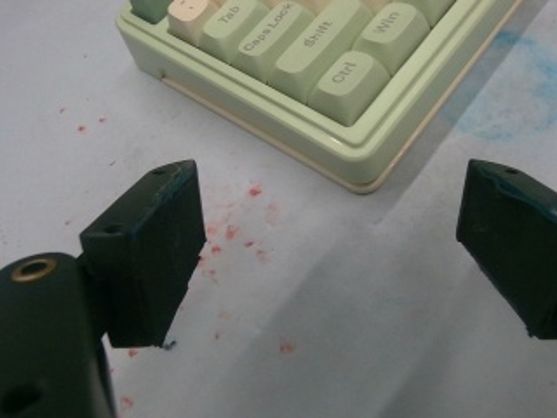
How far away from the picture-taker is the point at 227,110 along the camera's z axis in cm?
16.1

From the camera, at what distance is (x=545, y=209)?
0.234 feet

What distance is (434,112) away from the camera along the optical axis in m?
0.130

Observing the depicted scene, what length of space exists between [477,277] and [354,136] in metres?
0.056

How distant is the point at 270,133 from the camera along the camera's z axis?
14.5cm

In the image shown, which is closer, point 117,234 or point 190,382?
point 117,234

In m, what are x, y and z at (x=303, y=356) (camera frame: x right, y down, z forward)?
(0.008, 0.044, 0.114)

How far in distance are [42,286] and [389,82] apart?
0.347ft

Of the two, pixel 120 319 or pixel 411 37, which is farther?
pixel 411 37

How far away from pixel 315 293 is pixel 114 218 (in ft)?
0.216

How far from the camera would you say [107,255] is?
7.5 cm

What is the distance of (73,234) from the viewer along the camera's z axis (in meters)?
0.168

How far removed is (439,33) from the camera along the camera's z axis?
12.0 cm

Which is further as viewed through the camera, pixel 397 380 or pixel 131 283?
pixel 397 380

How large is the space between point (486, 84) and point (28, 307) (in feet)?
0.480

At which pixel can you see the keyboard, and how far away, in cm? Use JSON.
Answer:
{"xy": [326, 79], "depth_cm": 11.9}

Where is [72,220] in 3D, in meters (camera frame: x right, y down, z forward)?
(-0.089, 0.005, 0.173)

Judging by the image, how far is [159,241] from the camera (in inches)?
3.36
